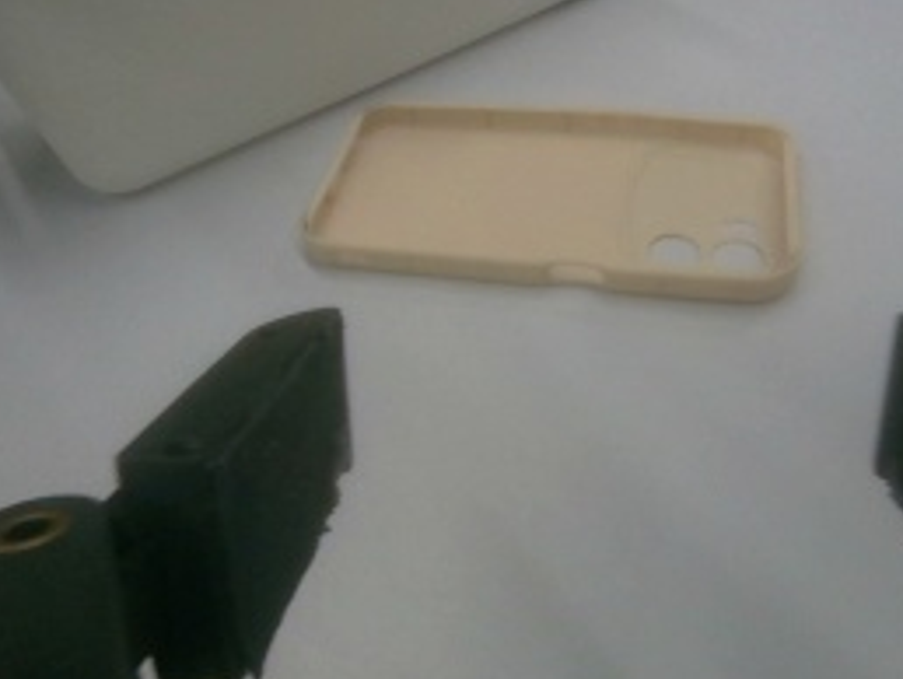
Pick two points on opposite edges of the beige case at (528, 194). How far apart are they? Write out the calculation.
True size ≈ 16.8 cm
Edge pixels: (330, 179), (797, 216)
Size in pixels = √((797 − 330)² + (216 − 179)²) = 468 px
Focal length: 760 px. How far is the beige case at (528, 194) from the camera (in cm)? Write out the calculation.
Distance = focal length × true size ÷ size in pixels = 760 × 16.8 ÷ 468 = 27.3 cm
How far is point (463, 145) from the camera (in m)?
0.294
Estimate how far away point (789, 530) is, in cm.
19.0
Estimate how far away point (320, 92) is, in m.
0.305
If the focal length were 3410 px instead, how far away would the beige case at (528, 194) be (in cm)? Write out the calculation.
Distance = focal length × true size ÷ size in pixels = 3410 × 16.8 ÷ 468 = 122.4 cm
